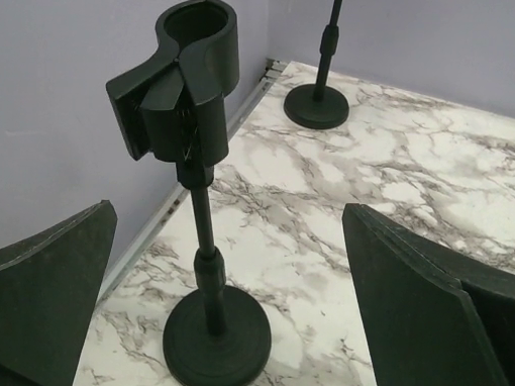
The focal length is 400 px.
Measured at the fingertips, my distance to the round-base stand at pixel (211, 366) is 28.4 cm.
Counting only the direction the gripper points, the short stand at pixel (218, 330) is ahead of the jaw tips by 4.0 cm.
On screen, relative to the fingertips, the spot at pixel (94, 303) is lower.
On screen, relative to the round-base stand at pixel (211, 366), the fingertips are higher.
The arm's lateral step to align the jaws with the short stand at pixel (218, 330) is 2.3 cm to the left.
